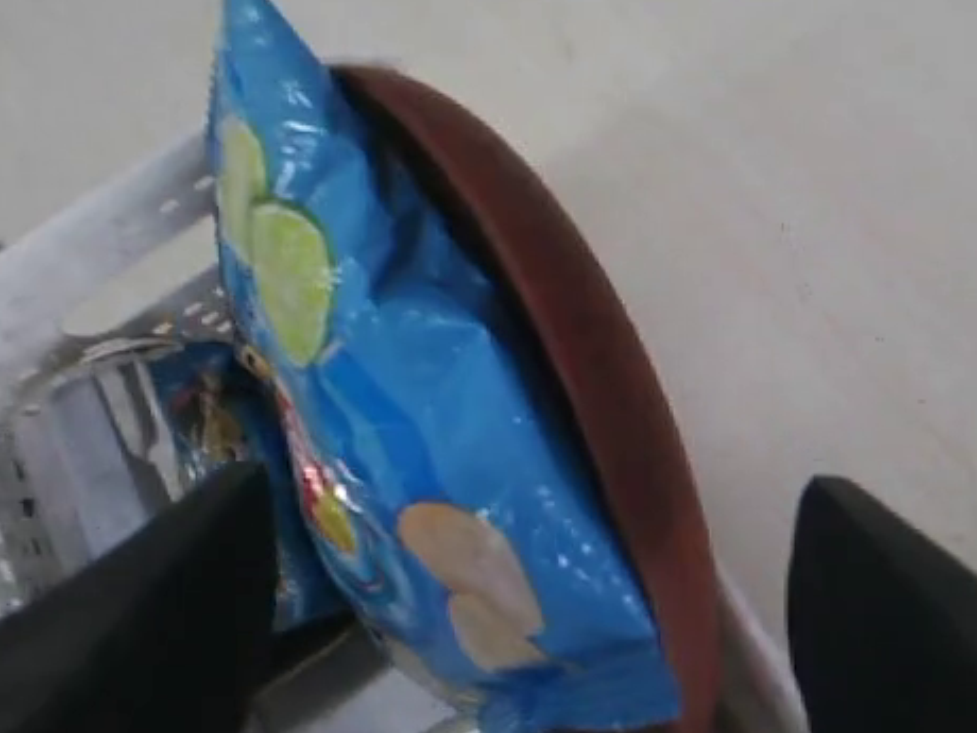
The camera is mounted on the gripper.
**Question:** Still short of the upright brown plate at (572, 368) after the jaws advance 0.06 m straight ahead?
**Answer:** no

